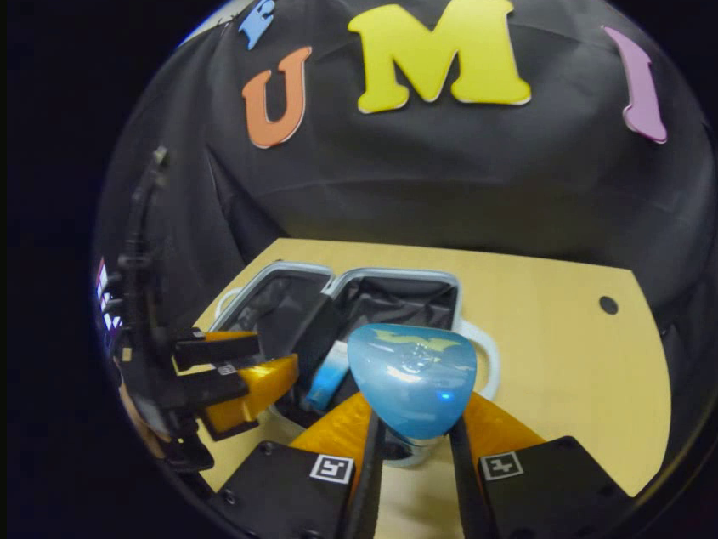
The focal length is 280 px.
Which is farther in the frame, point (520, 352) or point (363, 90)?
point (363, 90)

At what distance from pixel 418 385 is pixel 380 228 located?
0.67 metres

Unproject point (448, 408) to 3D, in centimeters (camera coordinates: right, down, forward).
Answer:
(2.7, 5.1, 7.6)

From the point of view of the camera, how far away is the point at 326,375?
362 millimetres

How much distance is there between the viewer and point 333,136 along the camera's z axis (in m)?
0.59

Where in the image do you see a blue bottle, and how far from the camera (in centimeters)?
(412, 377), 8.1 centimeters

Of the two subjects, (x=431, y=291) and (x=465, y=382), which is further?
(x=431, y=291)

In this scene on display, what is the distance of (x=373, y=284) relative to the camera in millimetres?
526

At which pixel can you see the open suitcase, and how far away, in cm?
(457, 288), 42.9 cm

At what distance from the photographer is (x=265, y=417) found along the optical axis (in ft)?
1.14

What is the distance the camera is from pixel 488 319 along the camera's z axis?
0.44 meters

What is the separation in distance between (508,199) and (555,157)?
0.16 m

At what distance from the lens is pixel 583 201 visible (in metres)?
0.45

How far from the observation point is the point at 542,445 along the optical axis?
0.177ft

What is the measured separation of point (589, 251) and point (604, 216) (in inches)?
4.60

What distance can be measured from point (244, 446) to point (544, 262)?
713 mm

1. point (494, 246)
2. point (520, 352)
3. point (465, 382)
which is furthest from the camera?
point (494, 246)

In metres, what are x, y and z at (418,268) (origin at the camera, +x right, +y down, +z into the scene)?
(0.136, -0.005, 0.623)

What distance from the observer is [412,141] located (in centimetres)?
53.9
